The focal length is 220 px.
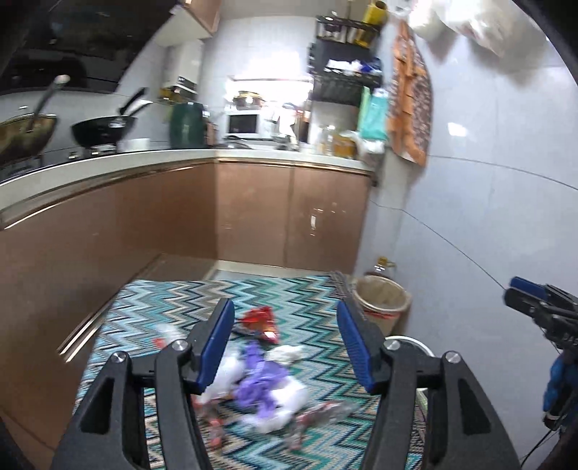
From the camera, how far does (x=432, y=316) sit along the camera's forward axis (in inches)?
26.57

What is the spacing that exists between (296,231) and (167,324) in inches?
40.29

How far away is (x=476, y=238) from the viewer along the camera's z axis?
49.1cm

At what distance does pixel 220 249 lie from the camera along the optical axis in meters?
1.432

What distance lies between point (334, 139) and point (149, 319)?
1.657 metres

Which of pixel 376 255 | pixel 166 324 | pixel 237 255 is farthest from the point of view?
pixel 237 255

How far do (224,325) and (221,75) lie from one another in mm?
2086

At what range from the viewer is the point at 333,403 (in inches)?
10.31

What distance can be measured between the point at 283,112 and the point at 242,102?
38.3 centimetres

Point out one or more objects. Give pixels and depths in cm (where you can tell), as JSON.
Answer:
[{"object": "beige bin", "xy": [381, 302]}, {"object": "purple glove", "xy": [261, 385], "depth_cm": 25.7}, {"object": "crumpled white tissue", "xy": [286, 352], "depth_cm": 34.6}, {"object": "zigzag rug", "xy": [173, 307], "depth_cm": 44.3}, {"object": "red snack wrapper", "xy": [258, 319], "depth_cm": 37.5}]

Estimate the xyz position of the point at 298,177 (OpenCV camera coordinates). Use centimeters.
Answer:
(7.0, -36.9, 121.5)

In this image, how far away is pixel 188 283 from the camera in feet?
1.747

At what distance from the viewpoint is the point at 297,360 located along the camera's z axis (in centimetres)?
35.8

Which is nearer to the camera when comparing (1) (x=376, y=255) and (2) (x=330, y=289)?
(2) (x=330, y=289)

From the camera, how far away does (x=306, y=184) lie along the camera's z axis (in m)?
1.226

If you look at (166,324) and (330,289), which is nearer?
(166,324)

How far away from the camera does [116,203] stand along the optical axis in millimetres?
482

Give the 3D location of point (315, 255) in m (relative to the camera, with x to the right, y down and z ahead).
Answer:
(0.188, 0.077, 1.397)
